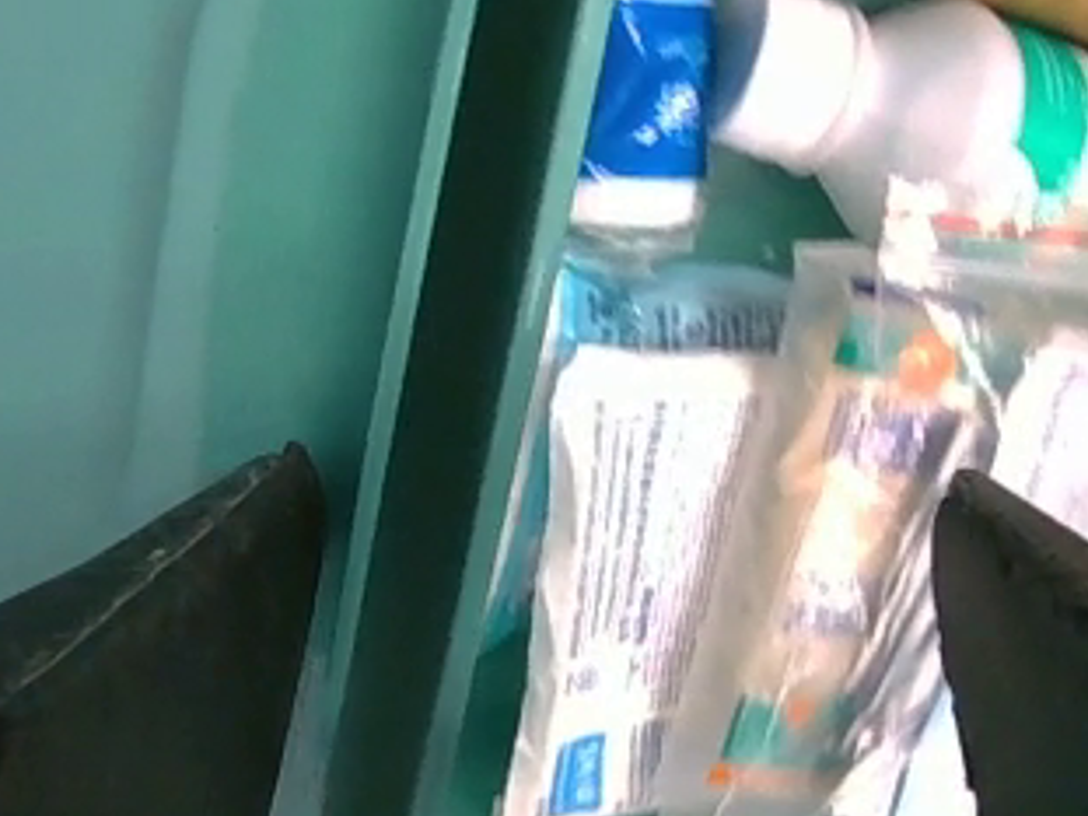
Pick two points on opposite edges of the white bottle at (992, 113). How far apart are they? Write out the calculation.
True size: about 3.2 cm
Opposite edges: (982, 226), (1001, 20)
Apparent size = sqrt((1001 - 982)^2 + (226 - 20)^2) = 207 px
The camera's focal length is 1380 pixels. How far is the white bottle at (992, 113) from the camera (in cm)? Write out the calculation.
Distance = focal length * true size / apparent size = 1380 * 3.2 / 207 = 21.3 cm
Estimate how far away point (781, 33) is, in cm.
20.1
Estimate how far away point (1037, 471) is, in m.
0.207
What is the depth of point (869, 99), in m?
0.205
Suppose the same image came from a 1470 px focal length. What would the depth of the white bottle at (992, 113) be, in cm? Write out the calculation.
Distance = focal length * true size / apparent size = 1470 * 3.2 / 207 = 22.7 cm
